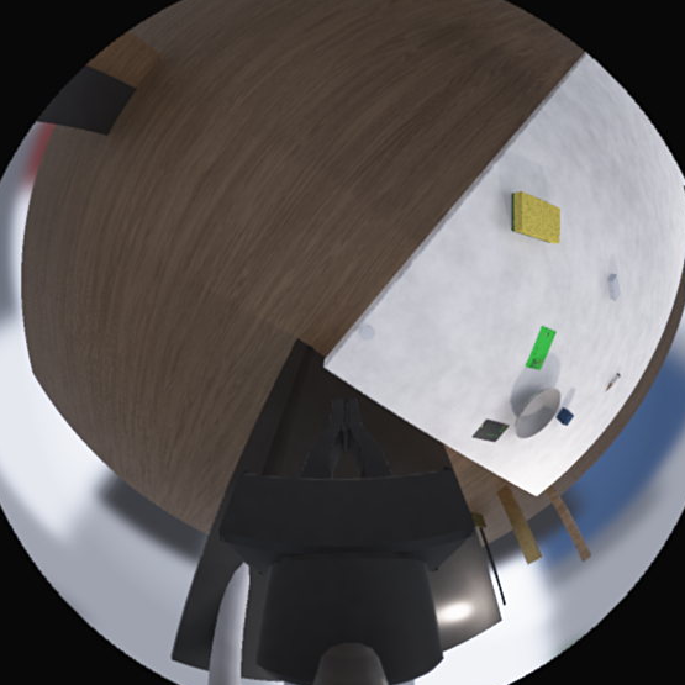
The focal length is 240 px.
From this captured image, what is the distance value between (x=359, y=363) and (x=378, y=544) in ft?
0.989

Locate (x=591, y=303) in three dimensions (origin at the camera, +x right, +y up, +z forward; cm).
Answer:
(53.4, 8.5, 29.6)

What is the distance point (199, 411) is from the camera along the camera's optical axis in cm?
137.2

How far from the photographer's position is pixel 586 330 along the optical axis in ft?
1.048

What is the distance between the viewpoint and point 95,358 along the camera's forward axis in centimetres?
125.4

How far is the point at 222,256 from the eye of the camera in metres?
0.991

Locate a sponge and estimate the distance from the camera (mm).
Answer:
(535, 217), 231 mm

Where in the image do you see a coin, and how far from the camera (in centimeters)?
(368, 332), 33.2 centimeters

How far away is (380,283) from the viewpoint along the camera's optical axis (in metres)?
1.040

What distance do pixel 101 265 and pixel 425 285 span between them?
1967mm

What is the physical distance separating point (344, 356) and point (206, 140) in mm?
1319

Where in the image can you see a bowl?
(537, 412)

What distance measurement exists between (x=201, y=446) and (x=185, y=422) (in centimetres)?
24.8

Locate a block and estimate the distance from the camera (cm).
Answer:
[564, 416], 38.2 cm

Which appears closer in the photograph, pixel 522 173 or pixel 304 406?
pixel 522 173

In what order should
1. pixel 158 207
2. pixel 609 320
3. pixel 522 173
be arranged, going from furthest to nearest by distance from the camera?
1. pixel 158 207
2. pixel 609 320
3. pixel 522 173

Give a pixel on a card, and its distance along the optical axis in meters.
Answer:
(541, 348), 0.338 meters

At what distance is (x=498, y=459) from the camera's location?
1.503ft

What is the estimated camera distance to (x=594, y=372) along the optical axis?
0.361 metres

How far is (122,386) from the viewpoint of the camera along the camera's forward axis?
52.92 inches

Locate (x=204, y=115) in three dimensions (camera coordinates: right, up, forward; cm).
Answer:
(-73.3, 120.3, 66.9)

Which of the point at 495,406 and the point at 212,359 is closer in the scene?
the point at 495,406
